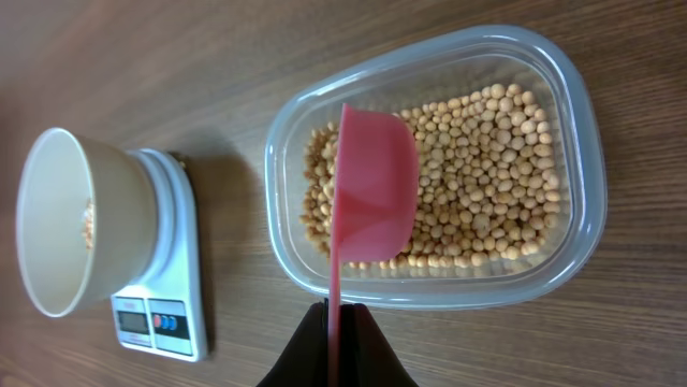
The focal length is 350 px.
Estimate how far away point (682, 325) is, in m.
0.161
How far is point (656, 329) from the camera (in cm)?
16.6
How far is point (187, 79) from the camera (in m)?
0.378
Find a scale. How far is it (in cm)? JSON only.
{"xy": [158, 302], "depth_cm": 35.5}
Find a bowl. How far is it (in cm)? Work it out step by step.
Pixel: (105, 181)
Edge pixels: (86, 139), (86, 305)
Apparent size = 305 - 139 = 166 px
Physical size ≈ 13.8 cm
Distance from the camera = focal length * physical size / apparent size = 350 * 13.8 / 166 = 29.1 cm
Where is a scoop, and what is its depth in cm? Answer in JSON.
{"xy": [376, 187], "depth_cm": 13.6}
